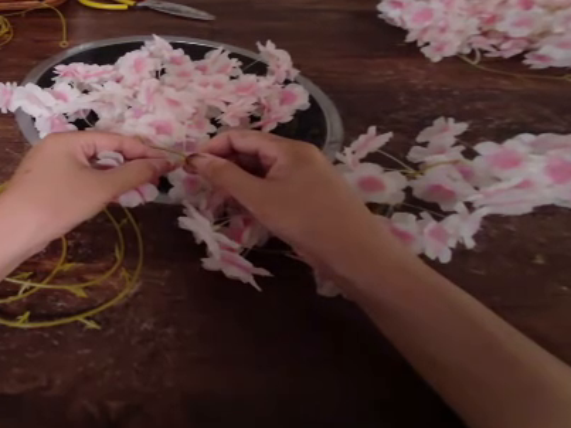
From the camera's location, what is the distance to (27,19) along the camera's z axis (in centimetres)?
44.1

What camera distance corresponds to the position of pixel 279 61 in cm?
46.8

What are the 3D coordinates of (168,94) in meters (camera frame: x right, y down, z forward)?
(-0.082, -0.124, 0.355)

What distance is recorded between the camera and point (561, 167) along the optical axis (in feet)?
1.422

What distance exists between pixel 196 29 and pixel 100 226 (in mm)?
397

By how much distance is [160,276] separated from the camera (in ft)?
1.032

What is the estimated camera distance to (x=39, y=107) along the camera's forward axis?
0.311m

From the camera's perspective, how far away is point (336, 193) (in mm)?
279

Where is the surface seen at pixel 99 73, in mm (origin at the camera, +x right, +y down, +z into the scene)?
(-152, -162, 367)

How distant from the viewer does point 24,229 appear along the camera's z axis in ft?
0.698

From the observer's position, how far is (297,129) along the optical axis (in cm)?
46.1

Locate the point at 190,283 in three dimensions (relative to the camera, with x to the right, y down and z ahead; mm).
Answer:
(-60, 62, 323)

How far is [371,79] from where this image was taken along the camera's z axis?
1.790ft

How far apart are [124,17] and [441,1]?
0.367m

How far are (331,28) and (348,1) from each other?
0.462ft

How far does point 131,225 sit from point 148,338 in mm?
90
